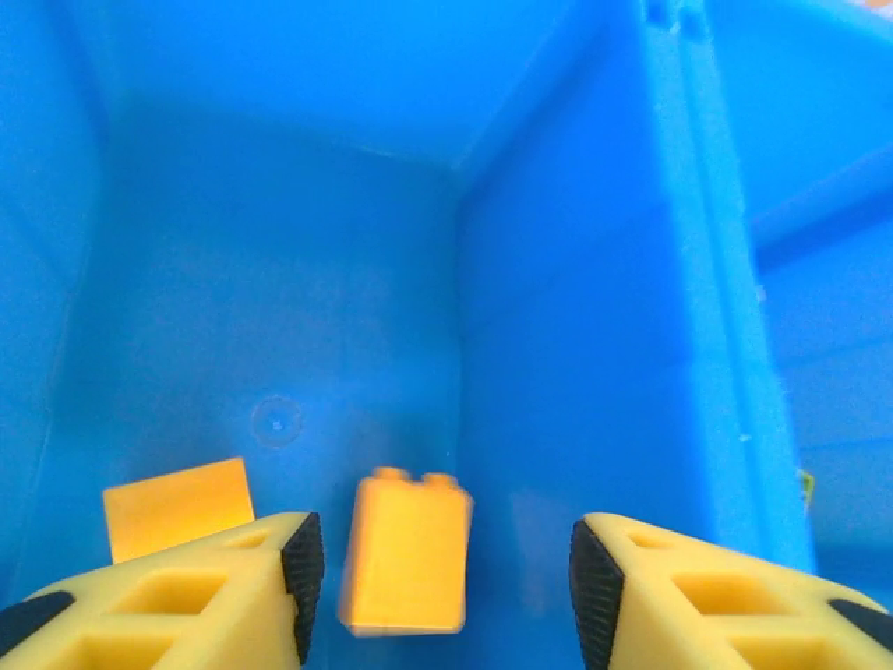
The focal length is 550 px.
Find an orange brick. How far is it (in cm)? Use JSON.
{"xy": [408, 552], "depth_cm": 14.5}
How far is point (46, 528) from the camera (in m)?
0.147
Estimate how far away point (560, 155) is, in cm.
15.5
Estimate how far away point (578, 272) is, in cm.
14.1
